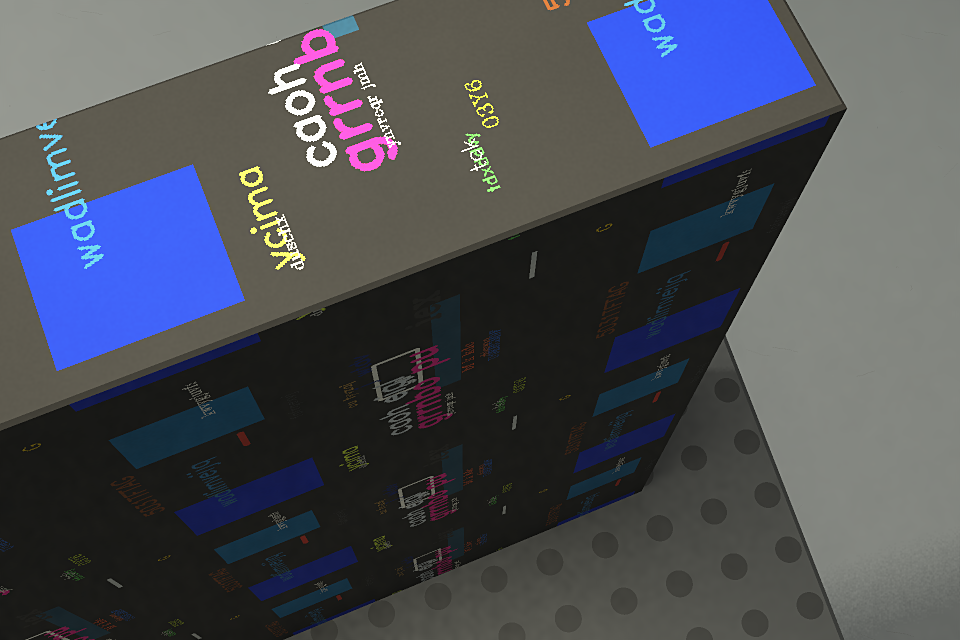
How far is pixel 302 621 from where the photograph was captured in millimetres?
469

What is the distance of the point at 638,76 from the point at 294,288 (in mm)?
69

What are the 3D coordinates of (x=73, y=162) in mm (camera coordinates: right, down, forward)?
(-68, -26, 226)

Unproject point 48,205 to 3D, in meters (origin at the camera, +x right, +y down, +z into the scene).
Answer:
(-0.071, -0.019, 0.223)

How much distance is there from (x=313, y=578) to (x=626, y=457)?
10.6cm

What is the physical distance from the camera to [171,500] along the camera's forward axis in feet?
0.918

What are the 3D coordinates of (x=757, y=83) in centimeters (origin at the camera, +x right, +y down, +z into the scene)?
(4.7, -4.0, 23.2)

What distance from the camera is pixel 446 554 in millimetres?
463

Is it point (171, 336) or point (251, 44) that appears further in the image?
point (251, 44)

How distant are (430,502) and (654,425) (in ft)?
0.243

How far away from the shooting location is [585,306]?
0.896 feet

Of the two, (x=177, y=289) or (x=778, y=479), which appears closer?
(x=177, y=289)

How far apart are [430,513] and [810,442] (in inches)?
36.29

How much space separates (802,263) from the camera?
131.6 cm

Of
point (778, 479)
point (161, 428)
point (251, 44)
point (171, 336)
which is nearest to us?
point (171, 336)

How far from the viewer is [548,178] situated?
225 mm

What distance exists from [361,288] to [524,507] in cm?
23.6

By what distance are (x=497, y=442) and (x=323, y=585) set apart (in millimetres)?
108

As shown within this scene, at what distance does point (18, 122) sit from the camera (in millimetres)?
1362

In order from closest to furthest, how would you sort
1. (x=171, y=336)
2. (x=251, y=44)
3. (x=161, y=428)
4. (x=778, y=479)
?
(x=171, y=336)
(x=161, y=428)
(x=778, y=479)
(x=251, y=44)

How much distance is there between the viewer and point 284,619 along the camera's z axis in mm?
452

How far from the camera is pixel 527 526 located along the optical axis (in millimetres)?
477

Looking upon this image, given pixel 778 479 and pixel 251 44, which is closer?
pixel 778 479
